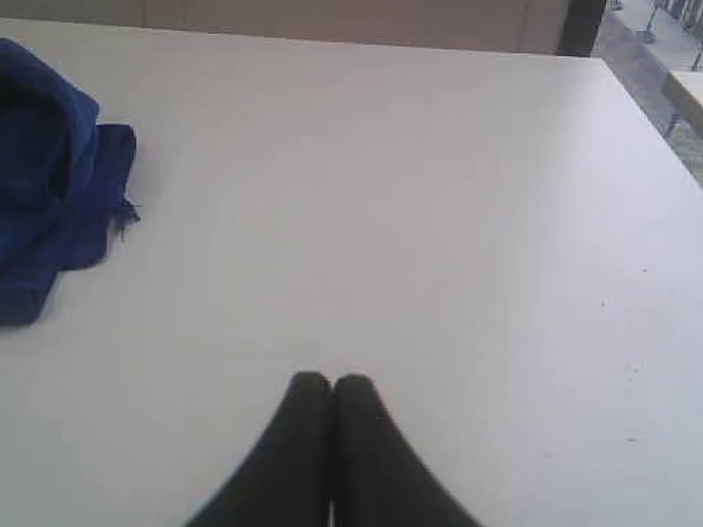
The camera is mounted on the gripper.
When you look at this picture and think about how far things are from the camera, which would you say is nearer, the spot at pixel <477, 287> or the spot at pixel <515, 68>? the spot at pixel <477, 287>
how far away is the spot at pixel <162, 302> from the camera in this shot 36.9 cm
Is the spot at pixel <675, 495> less than 74 cm from the camera? Return a boolean. true
